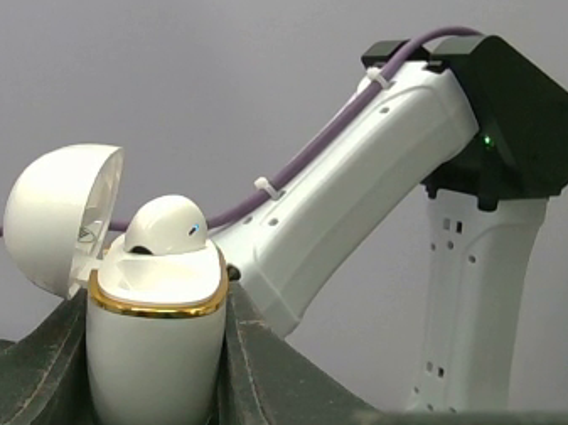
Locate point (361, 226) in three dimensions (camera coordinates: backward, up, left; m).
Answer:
(-0.386, -0.008, -0.043)

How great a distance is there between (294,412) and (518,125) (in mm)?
361

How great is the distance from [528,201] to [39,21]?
0.681 meters

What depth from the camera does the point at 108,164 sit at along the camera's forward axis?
130 mm

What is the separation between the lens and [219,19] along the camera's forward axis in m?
0.802

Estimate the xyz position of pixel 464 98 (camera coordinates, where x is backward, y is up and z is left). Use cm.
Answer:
(-39.7, 6.5, -10.2)

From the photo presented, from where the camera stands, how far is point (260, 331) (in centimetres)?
11.2

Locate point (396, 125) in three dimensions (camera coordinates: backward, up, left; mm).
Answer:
(-384, 49, -62)

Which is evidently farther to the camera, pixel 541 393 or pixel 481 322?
pixel 541 393

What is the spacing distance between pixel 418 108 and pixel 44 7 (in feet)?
2.109

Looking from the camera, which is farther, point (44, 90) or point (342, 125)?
point (44, 90)

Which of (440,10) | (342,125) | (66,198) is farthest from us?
(440,10)

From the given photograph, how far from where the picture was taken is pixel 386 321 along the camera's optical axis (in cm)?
82.0

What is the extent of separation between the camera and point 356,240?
388 millimetres

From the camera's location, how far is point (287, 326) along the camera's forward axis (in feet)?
1.184

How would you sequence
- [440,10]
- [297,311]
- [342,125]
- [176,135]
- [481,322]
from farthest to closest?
1. [176,135]
2. [440,10]
3. [481,322]
4. [342,125]
5. [297,311]

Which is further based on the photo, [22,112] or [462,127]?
[22,112]

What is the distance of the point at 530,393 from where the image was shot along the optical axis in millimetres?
797

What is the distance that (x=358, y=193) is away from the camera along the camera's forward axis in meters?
0.379

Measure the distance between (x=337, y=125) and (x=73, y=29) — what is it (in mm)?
576

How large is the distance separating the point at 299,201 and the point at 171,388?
0.269m

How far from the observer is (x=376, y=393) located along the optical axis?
0.837 meters

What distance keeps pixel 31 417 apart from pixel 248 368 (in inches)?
1.29
